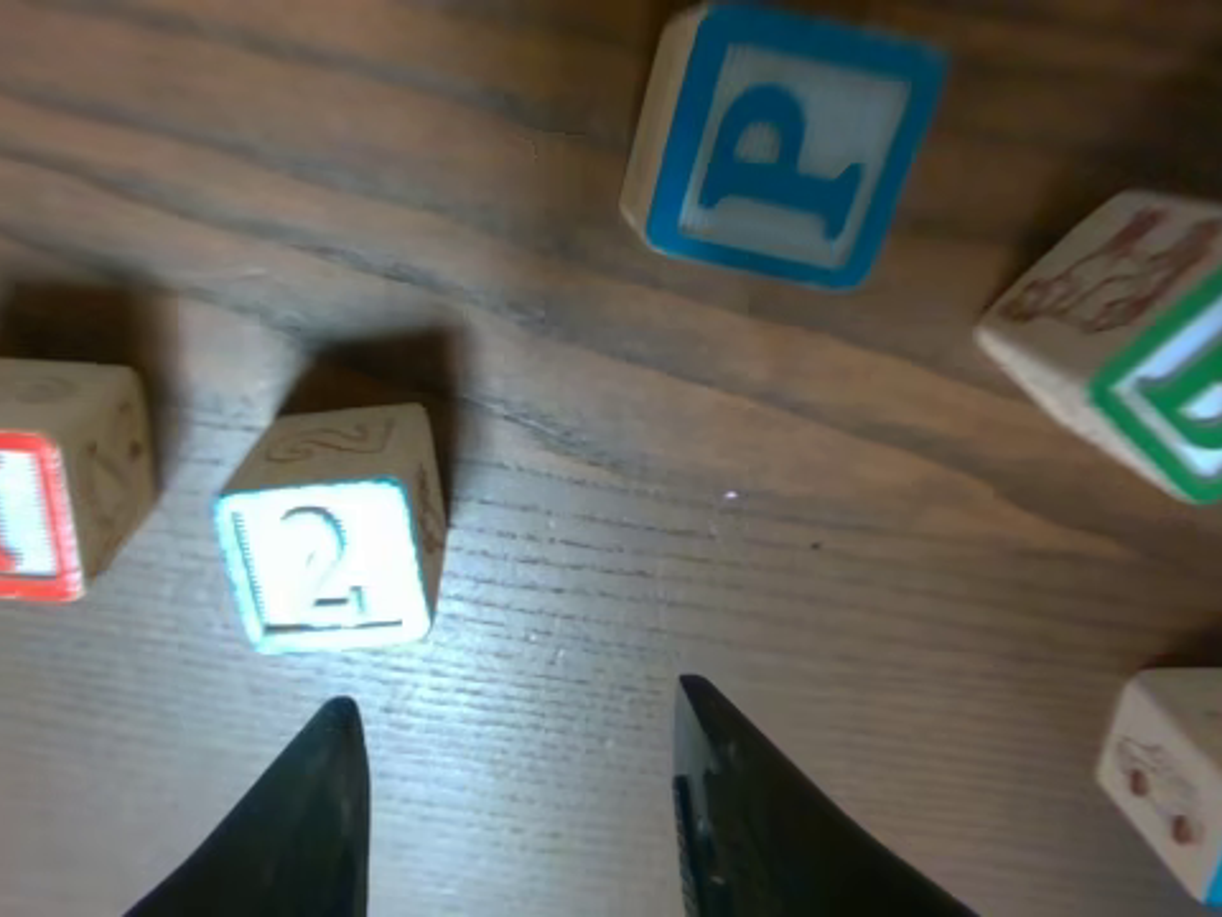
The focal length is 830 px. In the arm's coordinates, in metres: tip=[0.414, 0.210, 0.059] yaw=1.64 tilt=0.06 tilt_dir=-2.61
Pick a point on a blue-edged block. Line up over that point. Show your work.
Blue-edged block: pixel (790, 98)
Going straight down, the gripper lands at: (507, 514)
Gap right in the picture: about 0.034 m
Gap up in the picture: about 0.071 m
Picture right, in the arm's axes = (cos(yaw), sin(yaw)) = (cos(1.64), sin(1.64)) = (-0.069, 0.998)
Picture up, in the arm's axes = (-sin(yaw), cos(yaw)) = (-0.998, -0.069)
Move = gap right * picture right + gap up * picture up = 0.034 * (-0.069, 0.998) + 0.071 * (-0.998, -0.069) = (-0.073, 0.029) m
Goal = tip + move = (0.414, 0.210) + (-0.073, 0.029) = (0.341, 0.239) m
Distance to move = sqrt((-0.073)^2 + 0.029^2) = 0.079 m
Lined up already (within 0.02 m)? 0.079 >= 0.02, so no
